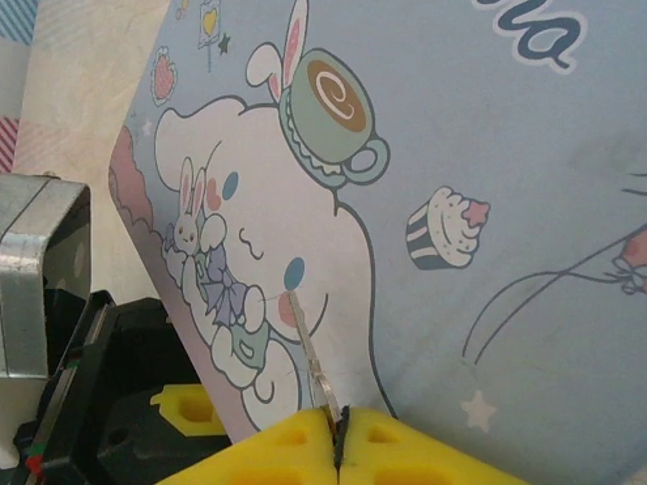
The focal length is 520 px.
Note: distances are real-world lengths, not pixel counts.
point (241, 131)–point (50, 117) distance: 44.1 cm
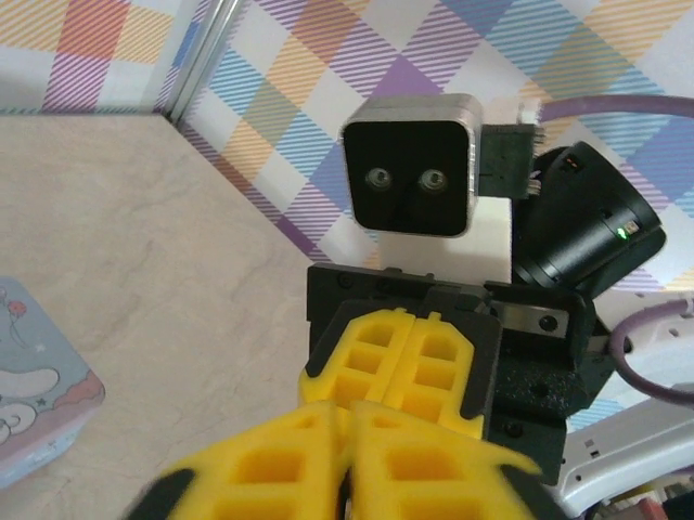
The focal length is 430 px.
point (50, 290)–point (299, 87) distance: 51.1 cm
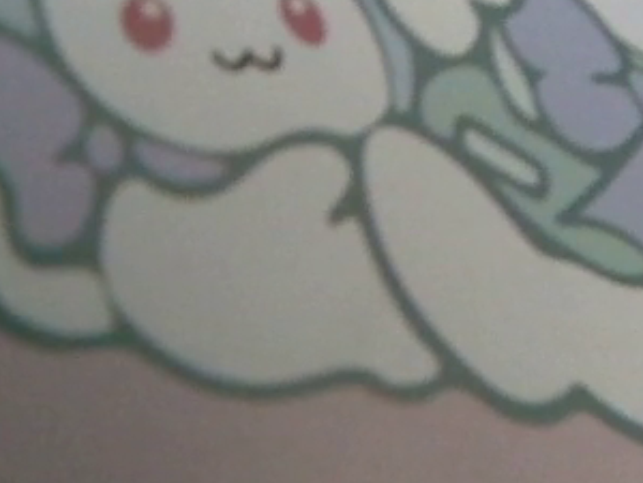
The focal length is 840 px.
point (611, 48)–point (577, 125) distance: 0.6 cm
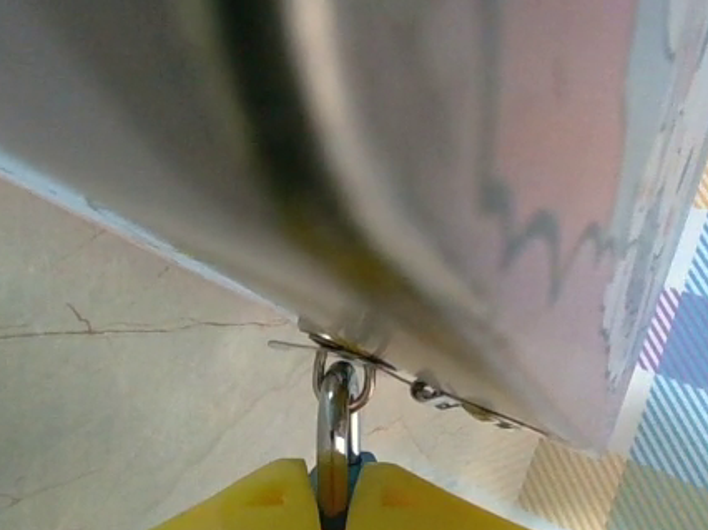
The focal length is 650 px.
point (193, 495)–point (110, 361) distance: 5.0 cm
